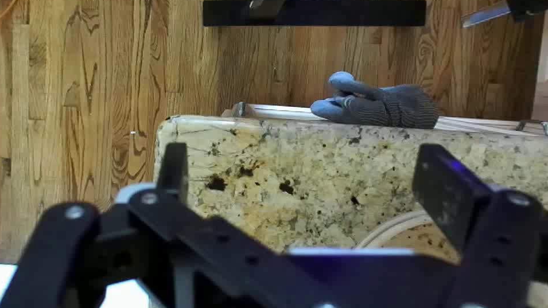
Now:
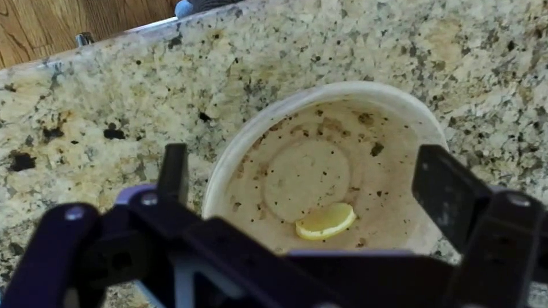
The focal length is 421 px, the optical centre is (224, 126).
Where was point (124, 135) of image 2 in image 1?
[293, 192]
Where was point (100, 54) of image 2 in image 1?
[300, 131]
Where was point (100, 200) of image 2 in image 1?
[255, 232]
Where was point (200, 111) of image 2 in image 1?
[353, 195]
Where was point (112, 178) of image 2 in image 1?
[271, 220]
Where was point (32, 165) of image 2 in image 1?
[222, 189]
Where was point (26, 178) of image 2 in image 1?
[214, 196]
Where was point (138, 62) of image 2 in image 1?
[324, 145]
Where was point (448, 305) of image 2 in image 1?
on the gripper
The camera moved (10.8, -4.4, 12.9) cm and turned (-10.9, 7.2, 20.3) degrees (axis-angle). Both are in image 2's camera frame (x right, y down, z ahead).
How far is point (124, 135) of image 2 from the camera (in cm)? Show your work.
In image 1: (293, 192)
Lens distortion: small
With the camera's turn undone = (293, 192) rotated by (10.9, -7.2, -20.3) degrees = (244, 94)
Shift in x = 244 - 124 = 120 px
Pixels from centre = 244 - 224 = 20 px
Depth = (focal length * move right - pixels from centre * move ahead) / shift = (421 * 10.8 - 20 * 12.9) / 120 = (4546.8 - 258) / 120 = 4288.8 / 120 = 35.7 cm
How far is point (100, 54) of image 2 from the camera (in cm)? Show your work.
In image 1: (300, 131)
Lens distortion: small
With the camera's turn undone = (300, 131) rotated by (10.9, -7.2, -20.3) degrees = (231, 34)
Shift in x = 231 - 100 = 131 px
Pixels from centre = 231 - 224 = 7 px
Depth = (focal length * move right - pixels from centre * move ahead) / shift = (421 * 10.8 - 7 * 12.9) / 131 = (4546.8 - 90.3) / 131 = 4456.5 / 131 = 34.0 cm
